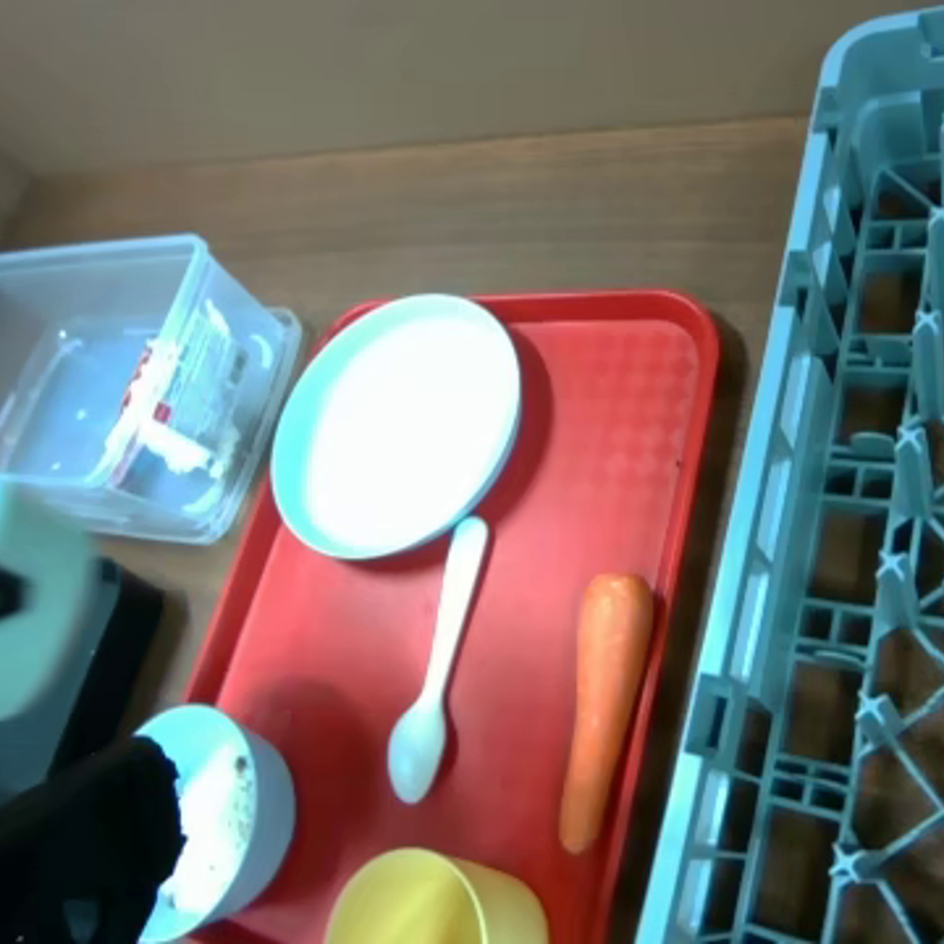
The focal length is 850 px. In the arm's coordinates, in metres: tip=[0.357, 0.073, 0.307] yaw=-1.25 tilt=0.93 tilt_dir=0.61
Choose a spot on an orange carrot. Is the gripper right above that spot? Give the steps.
Orange carrot: at (617, 607)
Where the gripper would land: (827, 847)
Error right in the image ≈ -0.091 m
Error up in the image ≈ 0.109 m
Image right, in the arm's axes = (cos(yaw), sin(yaw)) = (cos(-1.25), sin(-1.25)) = (0.315, -0.949)
Image up, in the arm's axes = (-sin(yaw), cos(yaw)) = (0.949, 0.315)
Move = error right × image right + error up × image up = -0.091 × (0.315, -0.949) + 0.109 × (0.949, 0.315) = (0.075, 0.121) m
Target = tip + move = (0.357, 0.073) + (0.075, 0.121) = (0.432, 0.194) m
Length of the move = √(0.075² + 0.121²) = 0.142 m
Lined up (within 0.02 m)? 0.142 ≥ 0.02, so no
